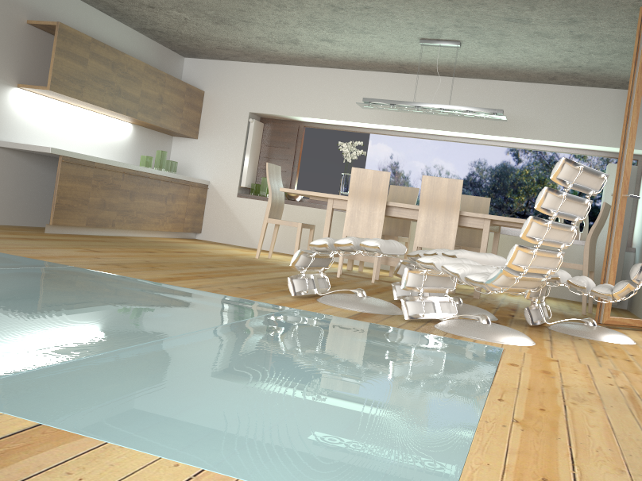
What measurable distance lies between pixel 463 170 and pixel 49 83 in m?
4.99

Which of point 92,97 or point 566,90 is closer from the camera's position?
point 92,97

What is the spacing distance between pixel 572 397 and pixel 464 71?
20.3 feet

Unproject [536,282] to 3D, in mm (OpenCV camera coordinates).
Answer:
(1176, 226, 3886)

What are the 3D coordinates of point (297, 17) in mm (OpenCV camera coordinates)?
(-233, -2208, 6902)

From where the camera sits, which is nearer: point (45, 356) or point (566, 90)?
point (45, 356)

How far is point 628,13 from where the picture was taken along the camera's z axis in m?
5.53

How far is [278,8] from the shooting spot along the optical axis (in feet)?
21.9

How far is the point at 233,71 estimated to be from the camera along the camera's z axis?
30.8 feet

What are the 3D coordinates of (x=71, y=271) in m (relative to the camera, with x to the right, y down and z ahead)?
(-1.42, 0.18, 3.99)

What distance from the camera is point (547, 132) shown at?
8.22 m

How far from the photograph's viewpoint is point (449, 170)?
353 inches

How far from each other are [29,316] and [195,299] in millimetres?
1150

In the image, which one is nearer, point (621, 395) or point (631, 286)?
point (621, 395)

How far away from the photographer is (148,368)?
6.68 feet

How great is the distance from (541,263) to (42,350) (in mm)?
2615

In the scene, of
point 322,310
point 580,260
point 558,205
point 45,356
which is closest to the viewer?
point 45,356

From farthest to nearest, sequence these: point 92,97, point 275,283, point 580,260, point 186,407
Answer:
point 580,260, point 92,97, point 275,283, point 186,407

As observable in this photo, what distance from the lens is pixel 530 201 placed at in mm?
8679

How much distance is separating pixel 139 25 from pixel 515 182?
16.1 ft

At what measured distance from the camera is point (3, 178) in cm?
671

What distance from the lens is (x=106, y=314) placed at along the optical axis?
9.18 ft

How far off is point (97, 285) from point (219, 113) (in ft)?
20.2
